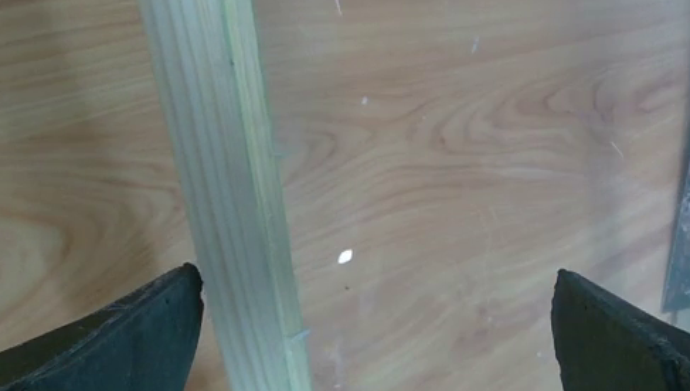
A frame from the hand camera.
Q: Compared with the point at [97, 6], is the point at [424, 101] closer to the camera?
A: Nope.
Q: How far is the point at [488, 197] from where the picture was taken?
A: 292 millimetres.
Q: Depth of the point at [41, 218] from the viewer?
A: 188 millimetres.
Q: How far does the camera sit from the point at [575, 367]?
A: 126 millimetres.
